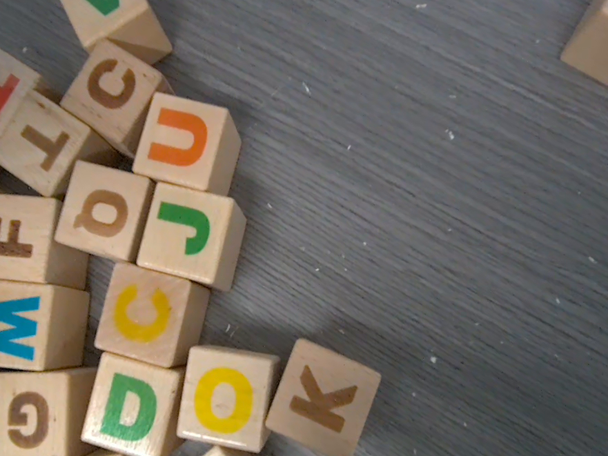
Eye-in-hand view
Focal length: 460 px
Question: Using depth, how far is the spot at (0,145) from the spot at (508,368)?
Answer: 8.1 in.

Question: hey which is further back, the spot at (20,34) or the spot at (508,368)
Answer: The spot at (20,34).

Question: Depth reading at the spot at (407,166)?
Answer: 7.4 in.

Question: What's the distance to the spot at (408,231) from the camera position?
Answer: 7.2 in.

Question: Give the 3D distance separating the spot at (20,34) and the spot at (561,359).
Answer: 10.4 in.

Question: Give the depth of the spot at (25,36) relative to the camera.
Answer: 8.6 in.

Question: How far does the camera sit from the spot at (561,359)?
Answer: 6.7 in.

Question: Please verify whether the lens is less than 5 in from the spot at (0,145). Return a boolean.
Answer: False

